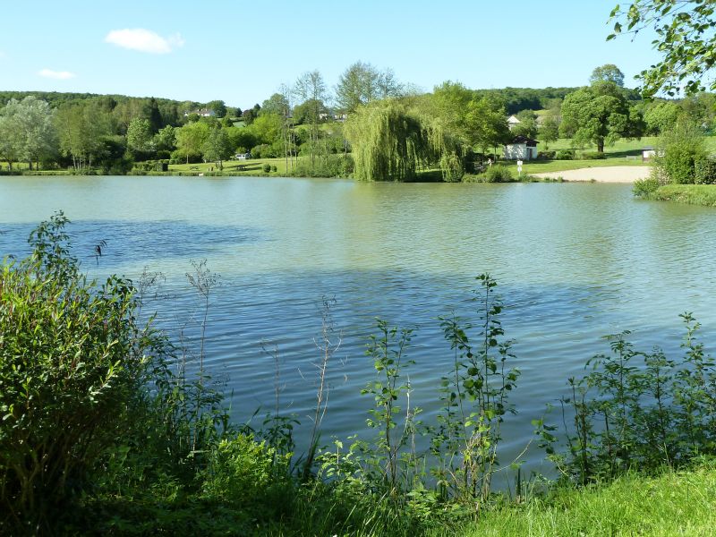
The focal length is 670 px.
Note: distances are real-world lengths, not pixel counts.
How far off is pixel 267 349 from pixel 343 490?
5092 mm

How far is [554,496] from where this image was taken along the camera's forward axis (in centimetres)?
460

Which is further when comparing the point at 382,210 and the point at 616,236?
the point at 382,210

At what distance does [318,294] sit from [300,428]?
269 inches

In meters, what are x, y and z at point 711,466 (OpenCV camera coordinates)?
(2.45, 1.37, 4.66)

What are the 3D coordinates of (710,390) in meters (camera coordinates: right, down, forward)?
(3.45, 1.20, 6.60)

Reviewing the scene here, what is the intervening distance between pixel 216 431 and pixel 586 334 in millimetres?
6761

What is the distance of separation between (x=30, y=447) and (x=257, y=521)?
4.62 ft

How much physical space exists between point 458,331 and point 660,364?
2.25 m

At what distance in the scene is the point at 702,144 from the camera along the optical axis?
3838 centimetres

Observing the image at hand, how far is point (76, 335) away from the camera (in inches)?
132

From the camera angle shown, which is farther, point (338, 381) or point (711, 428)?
point (338, 381)

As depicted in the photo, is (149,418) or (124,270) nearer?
(149,418)

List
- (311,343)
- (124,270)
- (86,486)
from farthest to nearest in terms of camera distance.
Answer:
(124,270) → (311,343) → (86,486)

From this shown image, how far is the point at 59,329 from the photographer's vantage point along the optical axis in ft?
10.8

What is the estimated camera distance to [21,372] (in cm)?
306

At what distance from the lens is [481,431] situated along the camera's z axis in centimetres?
455

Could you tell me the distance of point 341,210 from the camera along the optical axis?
109ft

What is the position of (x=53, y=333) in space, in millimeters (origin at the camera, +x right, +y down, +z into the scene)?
(-1499, 319, 3318)

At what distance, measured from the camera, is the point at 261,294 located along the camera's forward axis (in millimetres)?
13273

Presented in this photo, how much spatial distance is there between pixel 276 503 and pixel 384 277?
11.3 m

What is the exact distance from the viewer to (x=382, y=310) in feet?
39.1

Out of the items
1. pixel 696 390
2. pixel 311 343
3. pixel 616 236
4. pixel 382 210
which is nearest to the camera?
pixel 696 390
